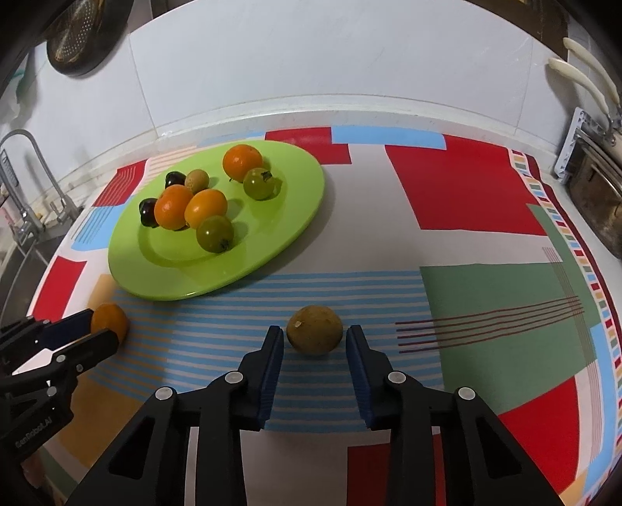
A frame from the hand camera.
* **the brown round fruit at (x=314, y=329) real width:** 28 millimeters
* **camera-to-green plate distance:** 162 millimeters
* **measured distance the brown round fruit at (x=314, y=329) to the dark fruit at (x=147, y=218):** 189 millimeters
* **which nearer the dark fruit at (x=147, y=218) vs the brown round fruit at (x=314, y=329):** The brown round fruit
